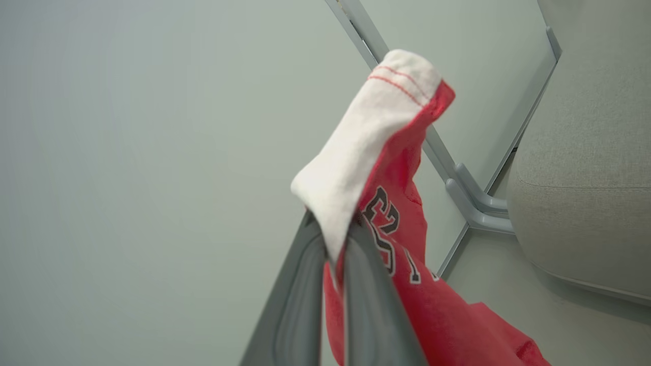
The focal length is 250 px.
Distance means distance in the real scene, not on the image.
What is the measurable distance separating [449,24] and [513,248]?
2.279ft

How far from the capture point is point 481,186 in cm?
82.6

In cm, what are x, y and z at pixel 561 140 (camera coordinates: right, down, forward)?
(42.2, -9.4, 42.6)

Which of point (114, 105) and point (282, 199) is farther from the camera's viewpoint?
point (282, 199)

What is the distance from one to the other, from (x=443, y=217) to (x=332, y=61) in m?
0.539

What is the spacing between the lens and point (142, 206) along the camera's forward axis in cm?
40.6

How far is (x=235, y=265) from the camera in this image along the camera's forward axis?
0.488m

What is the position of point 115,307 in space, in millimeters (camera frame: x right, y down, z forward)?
(-361, 197, 398)

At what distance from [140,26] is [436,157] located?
73.6 cm

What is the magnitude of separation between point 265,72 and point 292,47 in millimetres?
84

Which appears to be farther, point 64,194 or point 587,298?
point 587,298

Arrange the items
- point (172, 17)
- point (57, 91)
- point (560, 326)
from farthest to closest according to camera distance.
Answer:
point (560, 326)
point (172, 17)
point (57, 91)

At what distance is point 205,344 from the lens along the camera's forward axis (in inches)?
18.51

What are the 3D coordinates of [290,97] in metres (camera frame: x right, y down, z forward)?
(-0.077, -0.200, 0.517)

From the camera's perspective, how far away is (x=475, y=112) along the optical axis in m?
0.790

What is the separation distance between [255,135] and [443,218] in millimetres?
595

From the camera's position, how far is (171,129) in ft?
1.372

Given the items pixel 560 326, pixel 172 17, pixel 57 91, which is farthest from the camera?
pixel 560 326

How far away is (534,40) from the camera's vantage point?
36.71 inches

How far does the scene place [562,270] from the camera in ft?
1.517

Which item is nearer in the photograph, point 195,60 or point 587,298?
point 195,60

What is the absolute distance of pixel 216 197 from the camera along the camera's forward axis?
18.25 inches
